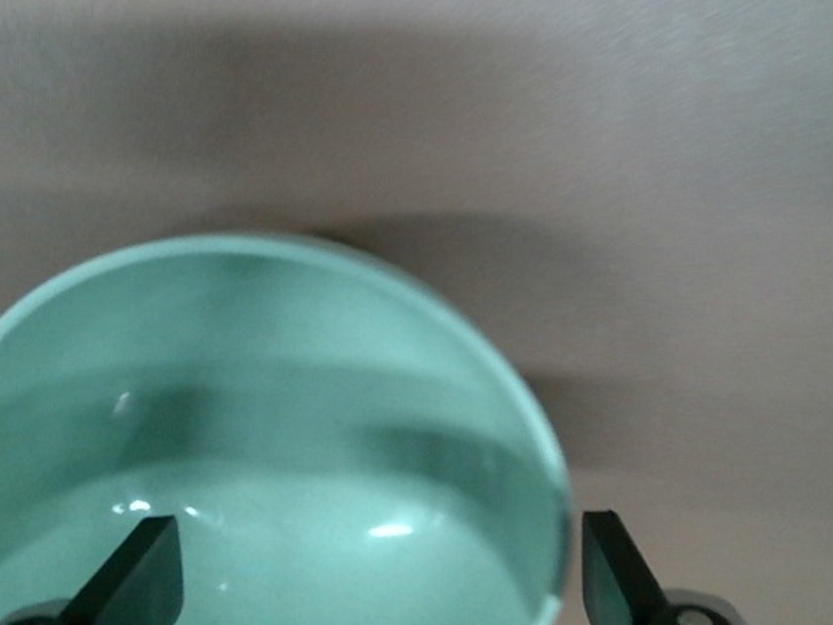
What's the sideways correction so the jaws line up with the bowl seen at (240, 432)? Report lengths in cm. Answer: 4.1 cm left
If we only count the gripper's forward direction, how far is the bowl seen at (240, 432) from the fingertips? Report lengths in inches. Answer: 1.1 in
